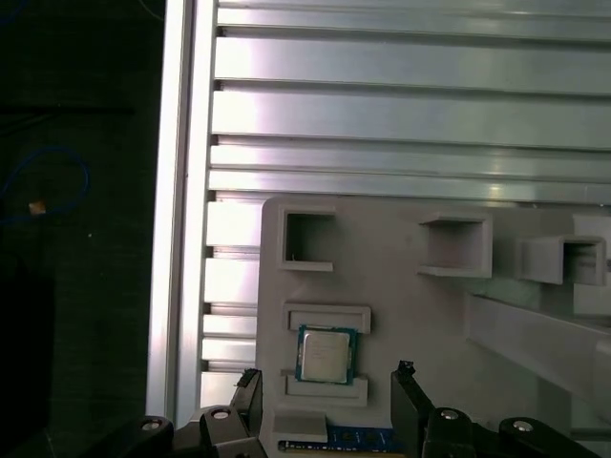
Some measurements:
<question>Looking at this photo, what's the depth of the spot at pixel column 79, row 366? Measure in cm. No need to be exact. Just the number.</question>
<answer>112</answer>
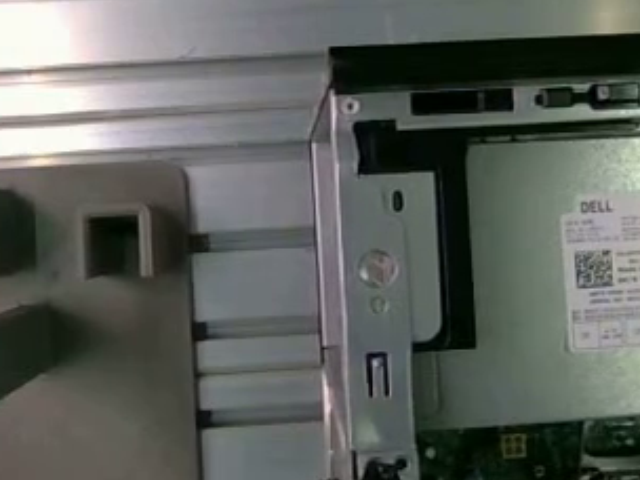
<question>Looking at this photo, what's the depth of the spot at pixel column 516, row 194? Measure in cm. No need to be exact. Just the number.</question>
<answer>23</answer>
